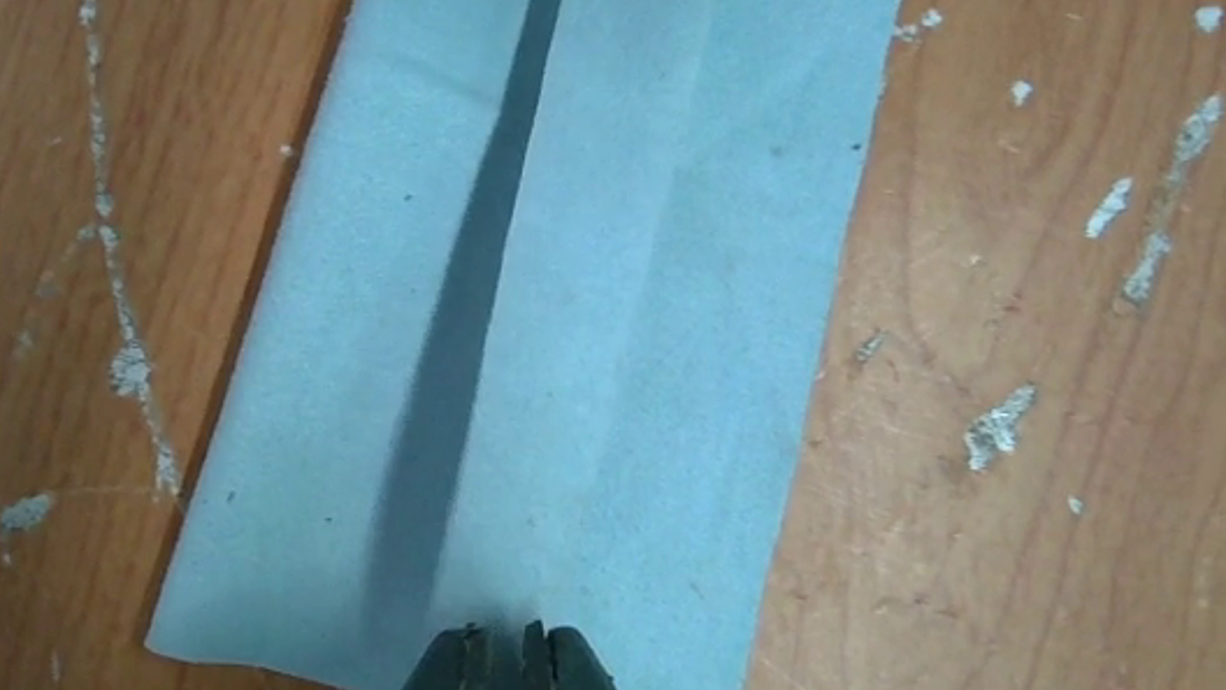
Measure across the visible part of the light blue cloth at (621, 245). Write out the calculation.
Real span ≈ 6.9 cm
Edge pixels: (300, 170), (829, 295)
Apparent span = √((829 − 300)² + (295 − 170)²) = 544 px
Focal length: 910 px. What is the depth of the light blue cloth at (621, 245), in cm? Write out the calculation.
Depth = focal length × real span ÷ apparent span = 910 × 6.9 ÷ 544 = 11.5 cm
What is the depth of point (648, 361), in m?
0.115
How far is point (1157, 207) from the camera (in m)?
0.122
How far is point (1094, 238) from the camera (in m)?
0.121
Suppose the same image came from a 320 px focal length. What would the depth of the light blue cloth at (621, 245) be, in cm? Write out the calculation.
Depth = focal length × real span ÷ apparent span = 320 × 6.9 ÷ 544 = 4.1 cm
